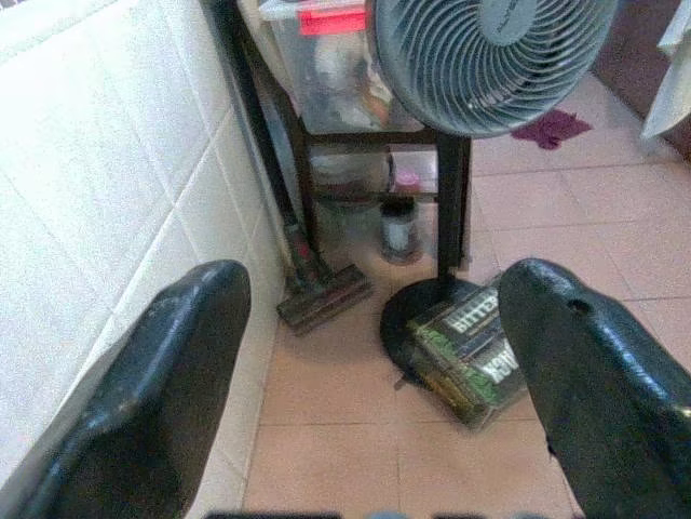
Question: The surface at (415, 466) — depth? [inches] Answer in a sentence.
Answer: From the viewpoint of this photo, the surface at (415, 466) is 29.1 inches away.

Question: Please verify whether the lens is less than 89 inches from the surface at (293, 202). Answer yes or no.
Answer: Yes.

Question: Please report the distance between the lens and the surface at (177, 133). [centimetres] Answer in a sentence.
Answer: Along the camera's viewing axis, the surface at (177, 133) is 56.8 centimetres out.

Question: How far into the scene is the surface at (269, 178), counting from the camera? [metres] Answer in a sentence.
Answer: Measured from the camera, the surface at (269, 178) is 0.870 metres away.

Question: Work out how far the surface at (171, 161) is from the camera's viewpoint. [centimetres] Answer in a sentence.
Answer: In this image, the depth of the surface at (171, 161) is roughly 54.7 centimetres.

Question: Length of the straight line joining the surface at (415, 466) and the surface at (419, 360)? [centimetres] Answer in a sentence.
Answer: The real-world distance between the surface at (415, 466) and the surface at (419, 360) is approximately 17.8 centimetres.

